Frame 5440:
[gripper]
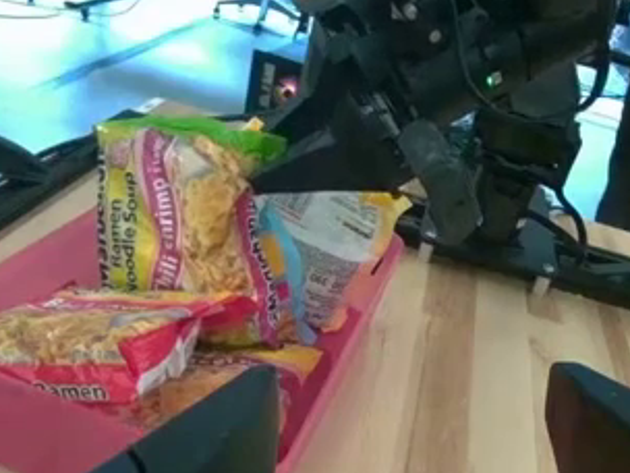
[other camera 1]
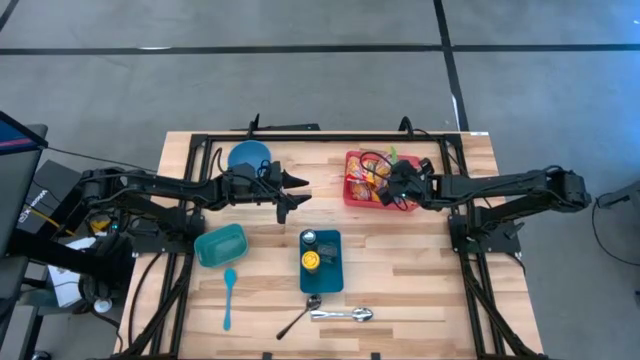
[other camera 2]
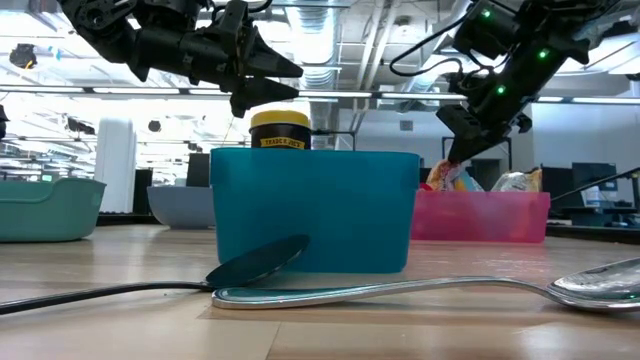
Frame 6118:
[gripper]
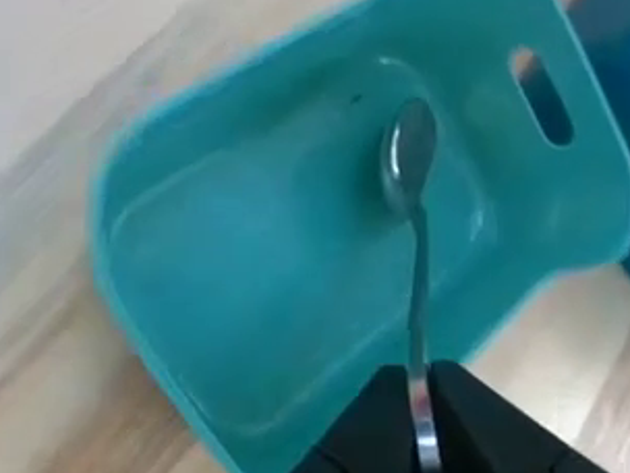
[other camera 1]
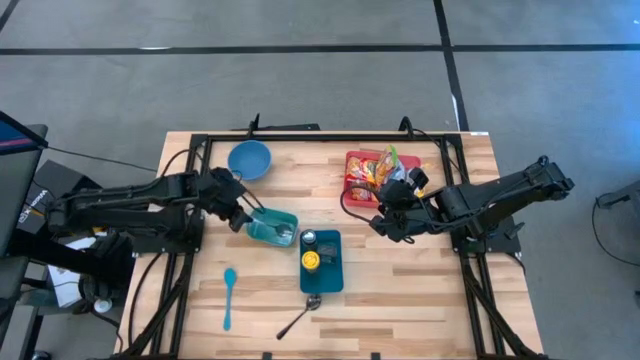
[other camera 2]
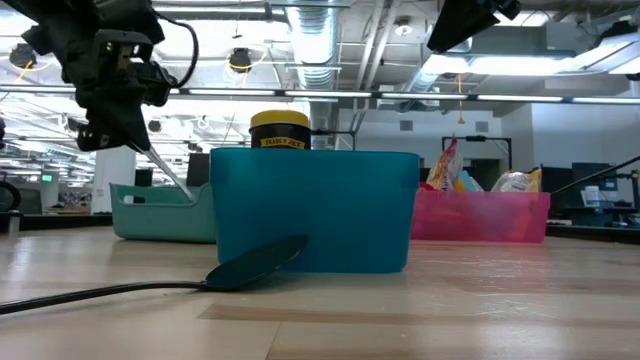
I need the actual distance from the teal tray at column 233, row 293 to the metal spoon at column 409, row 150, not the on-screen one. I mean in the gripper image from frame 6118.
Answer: Roughly 2.8 inches.
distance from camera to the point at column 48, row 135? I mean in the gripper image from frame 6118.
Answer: Looks like 7.3 inches.
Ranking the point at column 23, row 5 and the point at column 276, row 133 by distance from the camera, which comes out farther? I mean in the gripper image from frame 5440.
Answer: The point at column 23, row 5, by depth.
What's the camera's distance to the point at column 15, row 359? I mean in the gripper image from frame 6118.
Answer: The depth is 6.9 inches.
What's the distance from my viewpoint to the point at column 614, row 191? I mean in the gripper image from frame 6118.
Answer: Maybe 8.2 inches.
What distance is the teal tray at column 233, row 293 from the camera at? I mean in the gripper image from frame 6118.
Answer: The teal tray at column 233, row 293 sits about 7.9 inches away.
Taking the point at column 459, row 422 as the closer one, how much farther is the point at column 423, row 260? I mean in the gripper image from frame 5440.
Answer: The gap is 7.1 inches.
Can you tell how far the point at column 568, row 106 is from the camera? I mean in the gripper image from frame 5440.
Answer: Depth: 20.5 inches.
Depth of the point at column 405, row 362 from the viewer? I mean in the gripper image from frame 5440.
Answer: Close to 18.1 inches.
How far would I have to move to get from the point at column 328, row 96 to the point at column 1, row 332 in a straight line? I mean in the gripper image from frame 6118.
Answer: That's roughly 4.7 inches.
